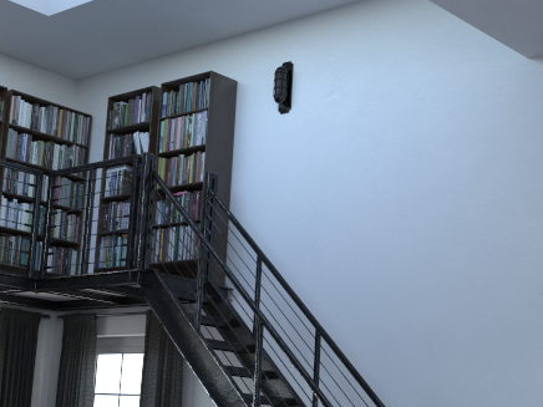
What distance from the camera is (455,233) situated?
22.9 ft

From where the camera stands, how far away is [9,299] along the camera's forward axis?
906 cm

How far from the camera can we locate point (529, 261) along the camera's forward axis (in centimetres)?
659

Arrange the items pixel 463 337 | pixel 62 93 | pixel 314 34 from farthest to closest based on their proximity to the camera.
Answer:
pixel 62 93 → pixel 314 34 → pixel 463 337

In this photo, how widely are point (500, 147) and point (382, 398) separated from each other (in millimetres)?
1754

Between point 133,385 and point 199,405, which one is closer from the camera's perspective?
point 199,405

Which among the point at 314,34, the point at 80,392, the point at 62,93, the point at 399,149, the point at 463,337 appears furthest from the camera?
the point at 62,93

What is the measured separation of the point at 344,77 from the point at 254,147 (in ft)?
2.99

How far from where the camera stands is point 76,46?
9065mm

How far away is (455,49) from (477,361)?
204cm

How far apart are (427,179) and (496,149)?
51cm

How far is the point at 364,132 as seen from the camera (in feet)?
25.0

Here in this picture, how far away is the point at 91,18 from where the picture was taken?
8426 mm

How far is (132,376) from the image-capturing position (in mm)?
8890

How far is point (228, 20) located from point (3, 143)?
216cm

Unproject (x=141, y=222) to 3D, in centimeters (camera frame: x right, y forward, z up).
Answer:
(-90, 756, -13)

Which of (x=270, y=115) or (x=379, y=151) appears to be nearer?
(x=379, y=151)

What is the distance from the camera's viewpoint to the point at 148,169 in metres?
7.66

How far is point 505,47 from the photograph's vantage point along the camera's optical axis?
23.0ft

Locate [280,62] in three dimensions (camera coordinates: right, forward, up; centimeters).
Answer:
(7, 828, 105)

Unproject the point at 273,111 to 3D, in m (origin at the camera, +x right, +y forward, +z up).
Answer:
(0.01, 8.23, 0.69)

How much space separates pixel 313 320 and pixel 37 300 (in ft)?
10.1

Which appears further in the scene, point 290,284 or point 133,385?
point 133,385
